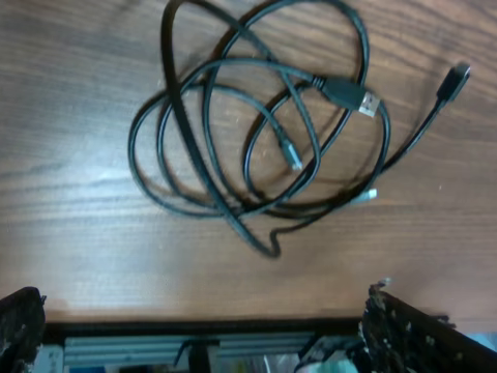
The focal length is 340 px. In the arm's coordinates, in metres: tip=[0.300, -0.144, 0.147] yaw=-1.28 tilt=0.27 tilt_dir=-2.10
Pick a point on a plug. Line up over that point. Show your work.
Plug: pixel (457, 78)
Spot straight below the gripper: (160, 94)
Gap right in the image ~ 0.195 m
Gap up in the image ~ 0.010 m
Image right, in the arm's axes = (cos(yaw), sin(yaw)) = (cos(-1.28), sin(-1.28)) = (0.287, -0.958)
Image up, in the arm's axes = (-sin(yaw), cos(yaw)) = (0.958, 0.287)
Move = gap right * image right + gap up * image up = 0.195 * (0.287, -0.958) + 0.010 * (0.958, 0.287) = (0.066, -0.184) m
New position = tip + move = (0.300, -0.144) + (0.066, -0.184) = (0.366, -0.328) m
Length of the move = sqrt(0.066**2 + (-0.184)**2) = 0.195 m
Lined up before the move (within 0.02 m)? 0.195 >= 0.02, so no
